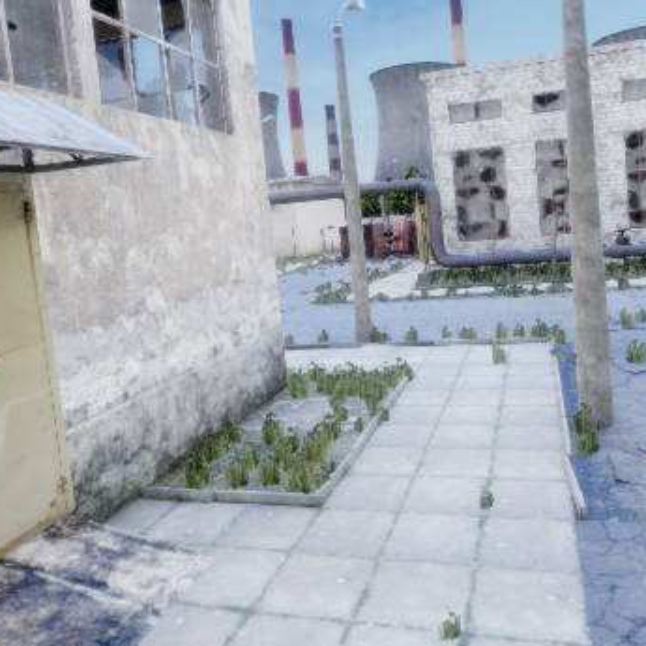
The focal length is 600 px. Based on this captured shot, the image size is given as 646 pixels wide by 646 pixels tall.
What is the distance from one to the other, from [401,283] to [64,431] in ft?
81.9

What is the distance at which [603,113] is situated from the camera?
1165 inches

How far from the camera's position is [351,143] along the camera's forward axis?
53.4 ft

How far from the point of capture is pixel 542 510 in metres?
7.03

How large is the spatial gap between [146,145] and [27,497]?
500 centimetres

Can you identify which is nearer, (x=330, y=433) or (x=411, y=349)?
(x=330, y=433)

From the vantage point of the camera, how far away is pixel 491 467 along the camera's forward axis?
832cm

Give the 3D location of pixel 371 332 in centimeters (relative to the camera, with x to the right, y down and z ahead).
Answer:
(142, 20, 1703)

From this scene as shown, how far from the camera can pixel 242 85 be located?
11877mm

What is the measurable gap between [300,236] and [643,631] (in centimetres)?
5653

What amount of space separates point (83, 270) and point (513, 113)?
29.0 meters

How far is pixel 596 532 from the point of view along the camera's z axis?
21.1 ft

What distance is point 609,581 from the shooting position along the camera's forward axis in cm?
563

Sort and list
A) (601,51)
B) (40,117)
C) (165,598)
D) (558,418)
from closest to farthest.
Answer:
(40,117)
(165,598)
(558,418)
(601,51)

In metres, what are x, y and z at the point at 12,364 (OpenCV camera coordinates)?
(-3.31, 0.40, 6.75)

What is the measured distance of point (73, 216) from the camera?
760 cm

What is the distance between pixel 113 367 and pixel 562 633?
19.9ft

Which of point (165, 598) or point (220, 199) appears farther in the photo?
point (220, 199)

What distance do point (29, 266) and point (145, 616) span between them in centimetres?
387

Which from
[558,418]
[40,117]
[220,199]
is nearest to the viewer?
[40,117]

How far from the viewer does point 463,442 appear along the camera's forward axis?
9.28 m

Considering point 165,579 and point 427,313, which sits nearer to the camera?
point 165,579

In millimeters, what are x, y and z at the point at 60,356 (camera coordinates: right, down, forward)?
(-3078, 360, 7409)
